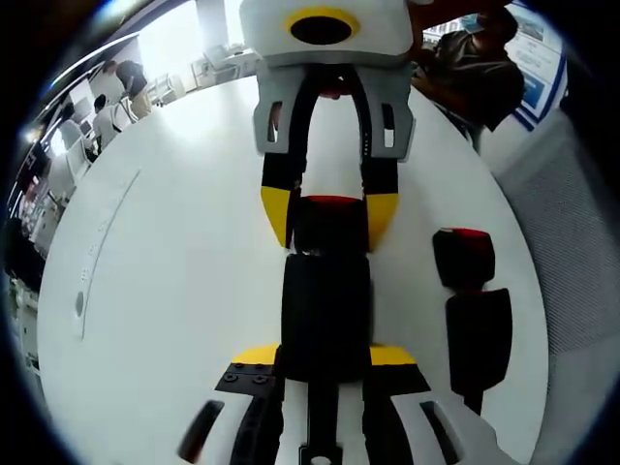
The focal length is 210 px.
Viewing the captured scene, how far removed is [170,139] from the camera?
255 mm

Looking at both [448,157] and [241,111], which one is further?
[241,111]

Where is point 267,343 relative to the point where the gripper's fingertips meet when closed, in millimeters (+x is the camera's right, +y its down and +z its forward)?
(-38, 4, 4)

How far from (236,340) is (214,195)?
0.454 ft

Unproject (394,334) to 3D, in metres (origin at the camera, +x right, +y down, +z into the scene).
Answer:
(0.050, 0.059, 0.122)

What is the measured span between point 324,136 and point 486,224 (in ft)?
0.704

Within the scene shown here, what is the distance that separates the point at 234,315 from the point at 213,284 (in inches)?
1.20

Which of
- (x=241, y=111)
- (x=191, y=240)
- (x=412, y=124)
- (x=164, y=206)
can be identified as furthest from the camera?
(x=241, y=111)

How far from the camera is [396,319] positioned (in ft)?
0.416

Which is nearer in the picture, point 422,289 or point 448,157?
point 422,289

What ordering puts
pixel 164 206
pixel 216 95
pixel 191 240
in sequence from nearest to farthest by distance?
pixel 191 240 < pixel 164 206 < pixel 216 95

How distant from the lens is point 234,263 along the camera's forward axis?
0.146m

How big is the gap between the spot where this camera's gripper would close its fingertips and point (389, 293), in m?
0.056

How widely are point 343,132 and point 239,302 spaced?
225 mm

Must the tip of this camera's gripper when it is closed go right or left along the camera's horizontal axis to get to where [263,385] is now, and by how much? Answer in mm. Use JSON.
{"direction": "left", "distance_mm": 27}

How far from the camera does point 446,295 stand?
5.24 inches

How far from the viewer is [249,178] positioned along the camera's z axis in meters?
0.189

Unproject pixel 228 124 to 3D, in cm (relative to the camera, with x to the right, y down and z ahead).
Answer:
(-14.3, -18.9, 25.2)

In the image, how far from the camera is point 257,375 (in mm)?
74

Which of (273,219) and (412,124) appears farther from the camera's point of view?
(273,219)

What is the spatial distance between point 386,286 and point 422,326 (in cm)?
4.1

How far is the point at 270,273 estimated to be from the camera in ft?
0.469

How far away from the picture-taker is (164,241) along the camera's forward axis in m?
0.156

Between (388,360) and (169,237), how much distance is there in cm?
20.3

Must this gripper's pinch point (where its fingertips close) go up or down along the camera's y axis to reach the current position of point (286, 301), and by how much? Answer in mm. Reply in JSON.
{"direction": "up", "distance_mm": 29}

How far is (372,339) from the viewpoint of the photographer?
0.121 metres

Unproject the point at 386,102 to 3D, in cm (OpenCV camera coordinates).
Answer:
(3.8, -8.3, 9.2)
